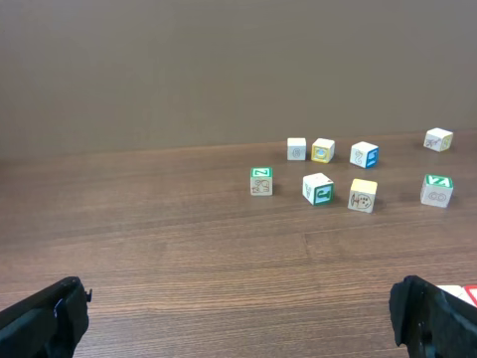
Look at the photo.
**Question:** Along the gripper's axis, how far is the neighbour cube at (317,183) ahead of the jaws?
**Answer:** 12.3in

**Question:** can u tell if the pale cube at (361,203) is left or right of gripper
**Answer:** right

**Question:** Is the tool tip left of the neighbour cube at (317,183)?
**Answer:** yes

